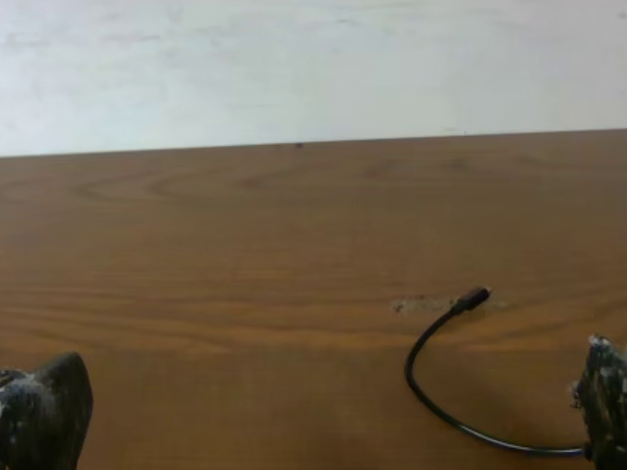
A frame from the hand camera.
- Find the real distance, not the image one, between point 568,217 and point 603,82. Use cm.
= 21
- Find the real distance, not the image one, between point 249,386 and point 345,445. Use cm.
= 7
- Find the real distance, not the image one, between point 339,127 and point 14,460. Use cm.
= 54
